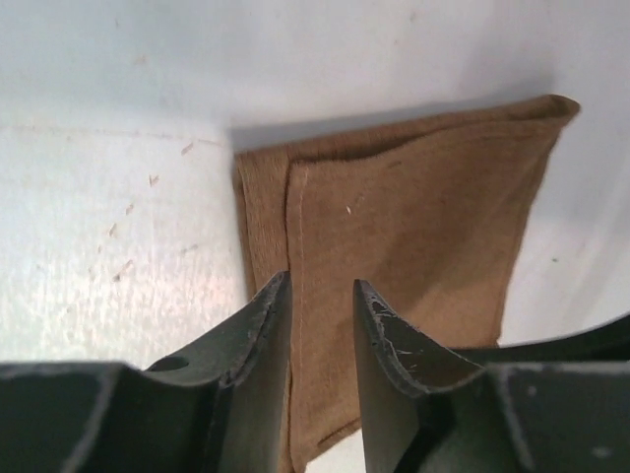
> Along the approach vector, what's the offset from the TCP to the cloth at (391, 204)?
around 0.092 metres
> is the cloth left of the jaws
no
